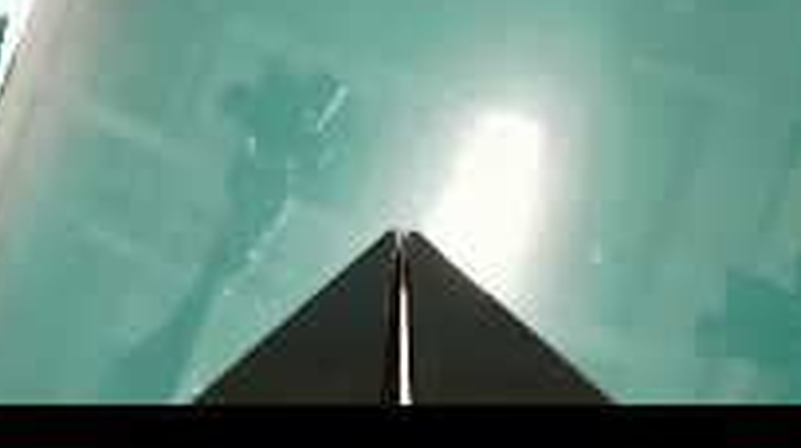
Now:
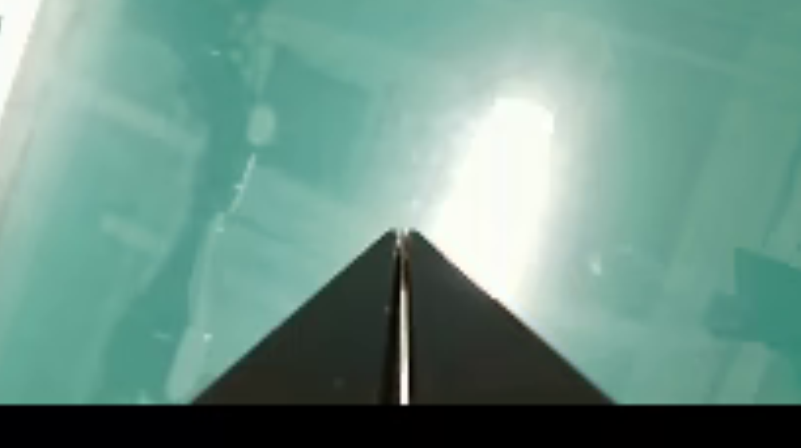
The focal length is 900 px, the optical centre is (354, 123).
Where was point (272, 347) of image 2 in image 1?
on the gripper
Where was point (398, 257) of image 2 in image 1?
on the gripper
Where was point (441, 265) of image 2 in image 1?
on the gripper
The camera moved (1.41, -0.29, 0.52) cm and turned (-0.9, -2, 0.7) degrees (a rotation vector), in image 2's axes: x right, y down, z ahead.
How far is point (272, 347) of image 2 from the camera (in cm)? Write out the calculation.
Match in image 1: it moves with the camera, so can't triangulate
Depth by eye ~ 11.7 cm
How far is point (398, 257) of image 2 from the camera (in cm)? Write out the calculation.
Match in image 1: it moves with the camera, so can't triangulate
Depth by eye ~ 15.7 cm
